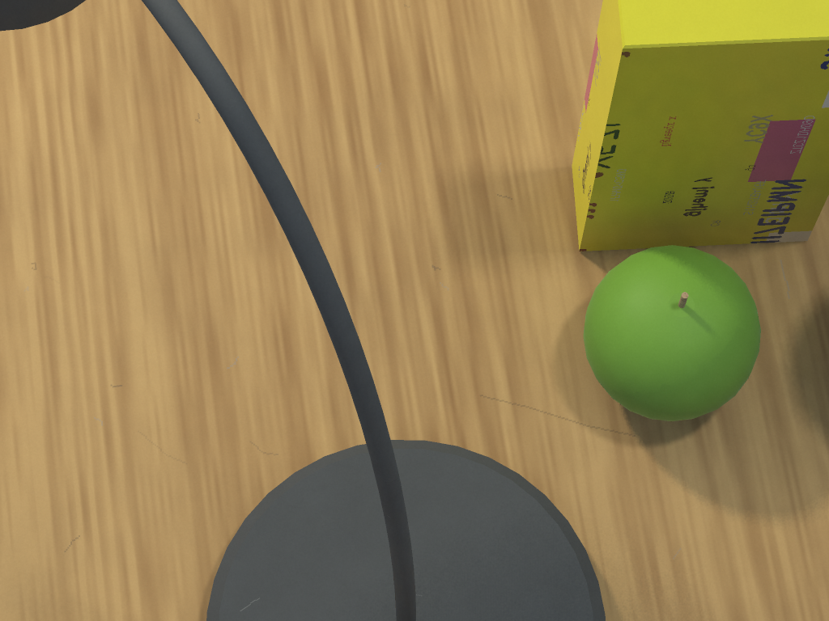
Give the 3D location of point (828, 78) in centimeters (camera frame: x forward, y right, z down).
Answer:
(77.2, 14.0, -7.9)

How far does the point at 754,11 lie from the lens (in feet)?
2.45

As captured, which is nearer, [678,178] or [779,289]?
[678,178]

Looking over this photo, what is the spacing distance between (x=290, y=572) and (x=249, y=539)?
0.78 inches

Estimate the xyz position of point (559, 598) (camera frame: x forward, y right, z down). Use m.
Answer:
(0.842, 0.054, 0.107)

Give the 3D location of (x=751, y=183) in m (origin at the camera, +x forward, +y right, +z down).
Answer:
(0.853, 0.126, -0.048)

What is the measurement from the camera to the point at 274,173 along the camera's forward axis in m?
0.58

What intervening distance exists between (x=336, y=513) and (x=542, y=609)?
8.5 centimetres

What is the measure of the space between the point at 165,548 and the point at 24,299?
117 mm

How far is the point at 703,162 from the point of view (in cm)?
83.3

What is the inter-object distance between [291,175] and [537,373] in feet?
0.42

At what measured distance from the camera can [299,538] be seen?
0.85 metres

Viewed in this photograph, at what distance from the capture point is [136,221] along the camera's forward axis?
2.993ft

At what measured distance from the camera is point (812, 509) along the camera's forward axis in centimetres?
87.4

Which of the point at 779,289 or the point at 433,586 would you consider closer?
the point at 433,586

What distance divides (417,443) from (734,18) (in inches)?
8.48

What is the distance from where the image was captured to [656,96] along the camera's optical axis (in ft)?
2.55

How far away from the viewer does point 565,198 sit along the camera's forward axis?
0.92 metres

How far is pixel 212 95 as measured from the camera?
1.886 feet

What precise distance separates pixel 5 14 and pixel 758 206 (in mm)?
325
